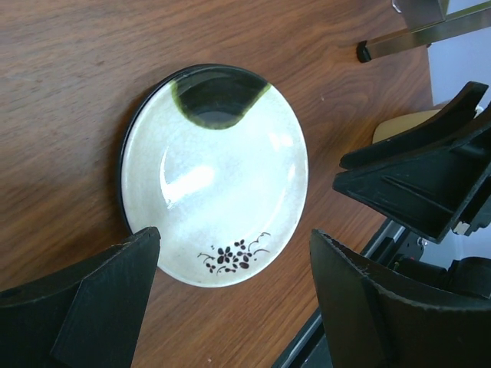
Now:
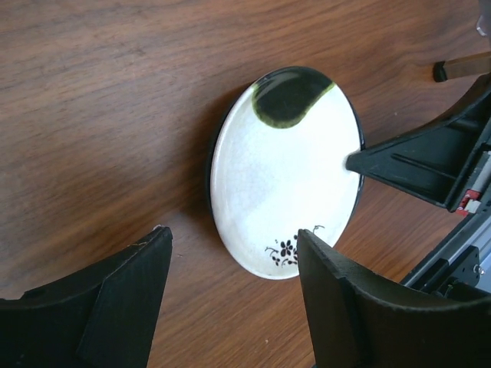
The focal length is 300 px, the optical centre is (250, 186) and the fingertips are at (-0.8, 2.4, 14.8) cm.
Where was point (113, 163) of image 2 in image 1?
out of view
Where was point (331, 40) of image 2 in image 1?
[239, 25]
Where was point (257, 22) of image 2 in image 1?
[143, 8]
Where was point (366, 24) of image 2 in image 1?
[278, 6]
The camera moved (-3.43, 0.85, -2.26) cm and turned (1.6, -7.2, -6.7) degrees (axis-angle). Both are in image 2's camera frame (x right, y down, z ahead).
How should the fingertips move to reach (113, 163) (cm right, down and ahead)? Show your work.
Match in image 1: out of view, so can't triangulate
Depth by eye ~ 17.6 cm
Right of the camera = (x - centre x) * depth / focal length = (113 - 250) * 17.6 / 300 = -8.0 cm
Down from the camera = (y - centre y) * depth / focal length = (163 - 186) * 17.6 / 300 = -1.3 cm
Offset = (right, down, depth) - fingertips = (-8.0, -1.3, 17.6) - (-0.8, 2.4, 14.8) = (-7.2, -3.7, 2.8) cm
Between the fingers? no
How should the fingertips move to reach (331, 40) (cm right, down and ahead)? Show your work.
Match in image 1: (239, 25)
Lens distortion: small
Without the rotation = (239, 25) rotated by (-1.6, 7.2, 6.7) degrees = (295, 37)
Parallax in x = 295 - 331 = -36 px
Pixels from centre = 295 - 250 = 45 px
Depth = (focal length * move right - pixels from centre * move ahead) / parallax = (300 * (-3.43) - 45 * (-2.26)) / (-36) = (-1029 - (-101.7)) / (-36) = -927.3 / (-36) = 25.8 cm
Right of the camera ~ 7.1 cm
Down from the camera ~ -12.7 cm
Offset = (right, down, depth) - fingertips = (7.1, -12.7, 25.8) - (-0.8, 2.4, 14.8) = (7.9, -15.1, 11.0) cm
Between the fingers? no
